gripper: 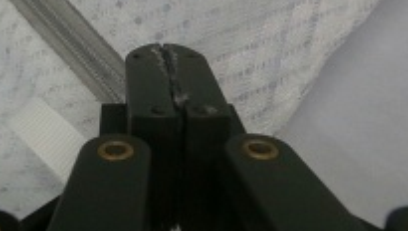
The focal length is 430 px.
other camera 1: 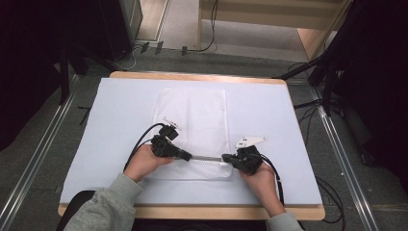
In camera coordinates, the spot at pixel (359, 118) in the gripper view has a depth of 116 millimeters.
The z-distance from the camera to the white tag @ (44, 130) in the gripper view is 97 millimeters.
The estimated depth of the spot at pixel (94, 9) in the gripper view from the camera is 114 millimeters.
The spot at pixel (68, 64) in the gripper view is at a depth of 106 millimeters.
